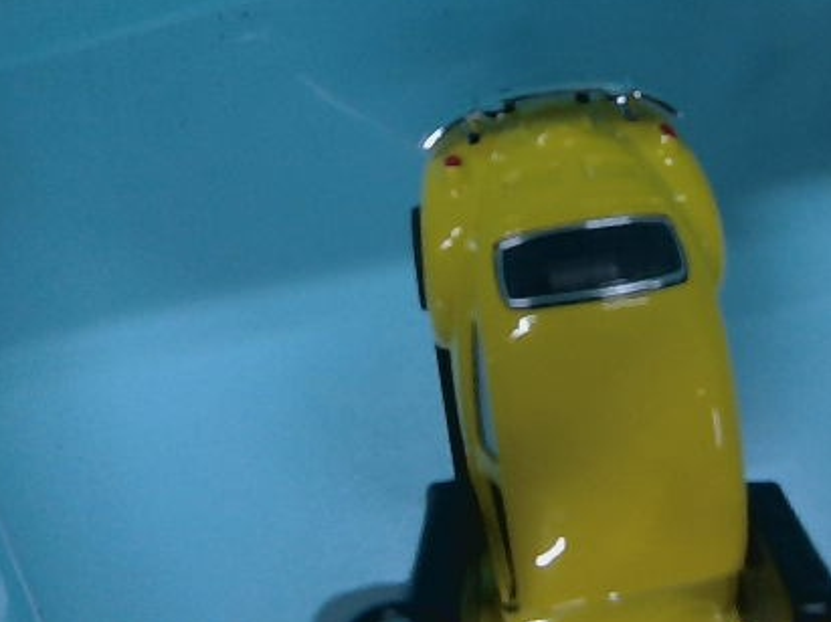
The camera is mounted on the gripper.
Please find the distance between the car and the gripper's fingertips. 6cm
